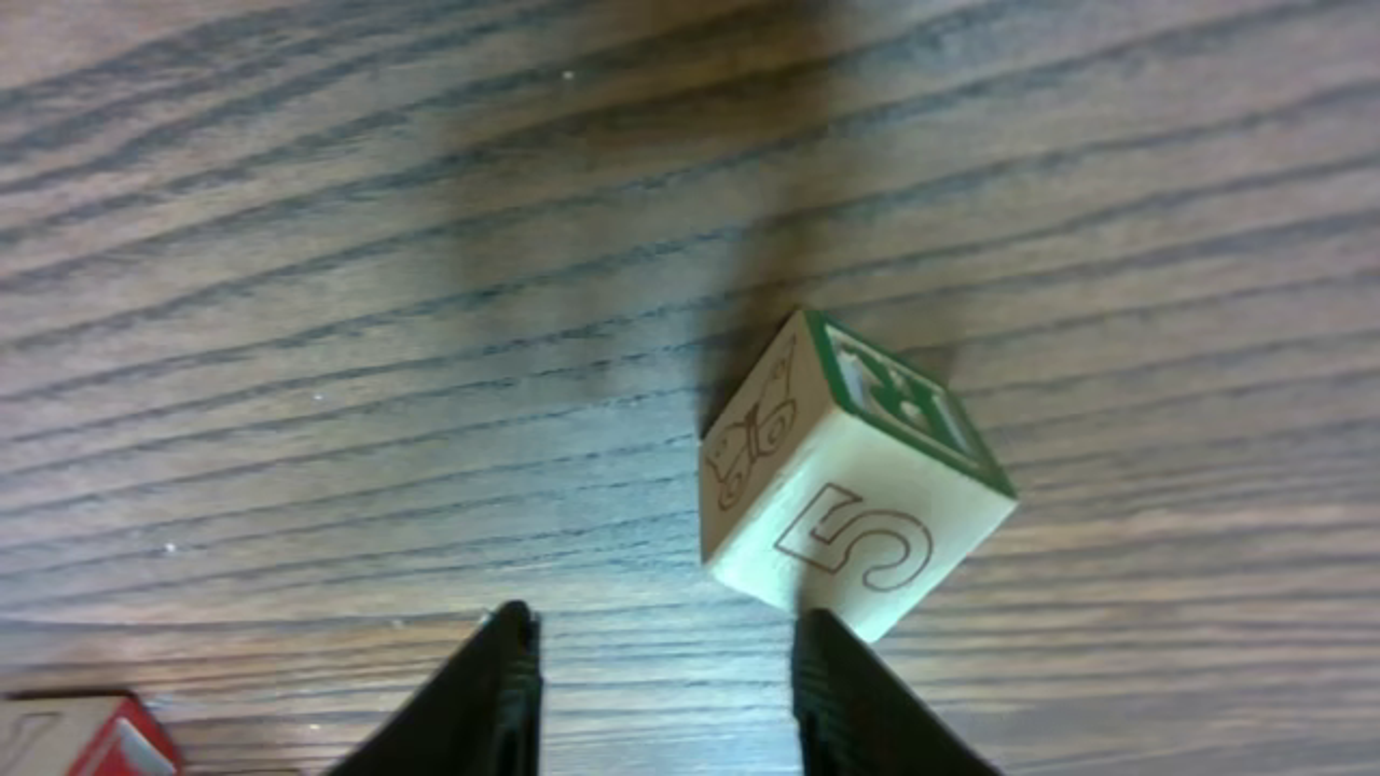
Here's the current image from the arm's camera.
the wooden block near x=854, y=486 aperture needed: 0.040 m
viewer distance to the wooden block near x=854, y=486: 0.085 m
